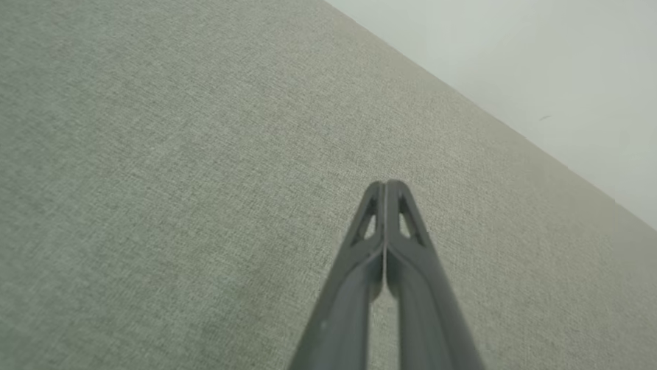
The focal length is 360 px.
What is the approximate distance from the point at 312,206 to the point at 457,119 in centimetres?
22.3

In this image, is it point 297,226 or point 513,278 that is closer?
point 297,226

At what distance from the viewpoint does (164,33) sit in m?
0.244

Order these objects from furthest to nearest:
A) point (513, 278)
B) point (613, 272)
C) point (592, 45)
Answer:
point (592, 45)
point (613, 272)
point (513, 278)

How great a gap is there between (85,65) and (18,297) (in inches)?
4.93

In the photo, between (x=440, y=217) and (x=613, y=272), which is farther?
(x=613, y=272)

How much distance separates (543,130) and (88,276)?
666 mm

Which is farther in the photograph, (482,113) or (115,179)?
(482,113)

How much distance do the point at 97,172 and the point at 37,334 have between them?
0.068 m

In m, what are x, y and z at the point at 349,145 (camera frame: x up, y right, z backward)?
(0.027, 0.015, -0.244)

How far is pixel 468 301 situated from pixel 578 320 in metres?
0.103

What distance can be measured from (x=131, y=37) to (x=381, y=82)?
0.193 meters

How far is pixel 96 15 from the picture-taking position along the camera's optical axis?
0.761 ft

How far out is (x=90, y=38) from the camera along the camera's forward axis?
0.218 meters

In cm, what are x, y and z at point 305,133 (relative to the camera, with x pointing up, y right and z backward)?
(3.3, -1.4, -23.4)

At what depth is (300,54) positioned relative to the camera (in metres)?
0.295

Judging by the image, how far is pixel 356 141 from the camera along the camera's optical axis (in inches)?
9.83

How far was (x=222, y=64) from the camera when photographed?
0.806 ft

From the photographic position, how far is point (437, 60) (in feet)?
1.888

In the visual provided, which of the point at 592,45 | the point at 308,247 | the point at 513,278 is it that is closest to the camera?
the point at 308,247

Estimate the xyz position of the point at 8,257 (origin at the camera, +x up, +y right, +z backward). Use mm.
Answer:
(-26, -114, -140)

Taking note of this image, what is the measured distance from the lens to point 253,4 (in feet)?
1.048

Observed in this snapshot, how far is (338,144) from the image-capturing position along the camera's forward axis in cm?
24.0
